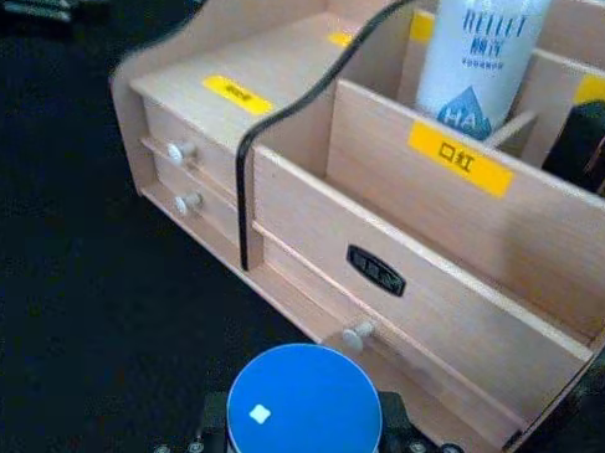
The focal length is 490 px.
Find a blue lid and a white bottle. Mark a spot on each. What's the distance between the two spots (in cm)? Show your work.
Blue lid: at (303, 416), depth ≈ 15.2 cm
White bottle: at (487, 36), depth ≈ 19.6 cm
Gap in the image plane ≈ 15.8 cm
Depth gap = 19.6 − 15.2 = 4.4 cm
Distance = √(gap in the image plane² + depth gap²) = √(15.8² + 4.4²) = 16.4 cm
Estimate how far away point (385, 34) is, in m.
0.255
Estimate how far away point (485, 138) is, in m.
0.231
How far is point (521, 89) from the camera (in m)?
0.239
